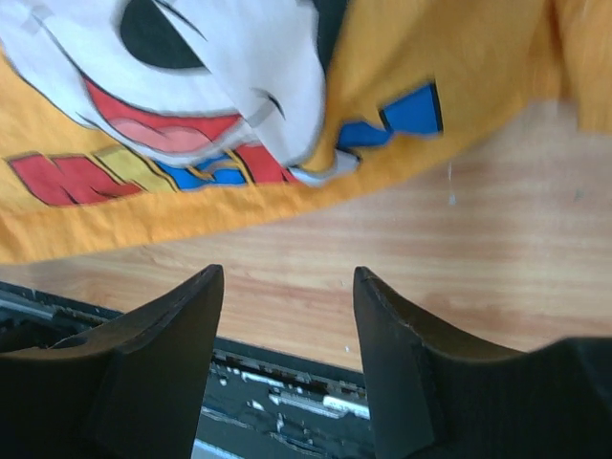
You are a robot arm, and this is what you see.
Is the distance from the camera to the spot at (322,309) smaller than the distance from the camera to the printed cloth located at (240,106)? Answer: No
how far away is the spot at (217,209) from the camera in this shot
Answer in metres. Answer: 0.304 m
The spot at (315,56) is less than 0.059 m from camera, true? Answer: No
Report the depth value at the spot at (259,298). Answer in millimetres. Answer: 330 mm
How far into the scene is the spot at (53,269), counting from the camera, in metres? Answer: 0.475 m
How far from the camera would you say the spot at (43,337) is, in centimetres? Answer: 51.2 cm
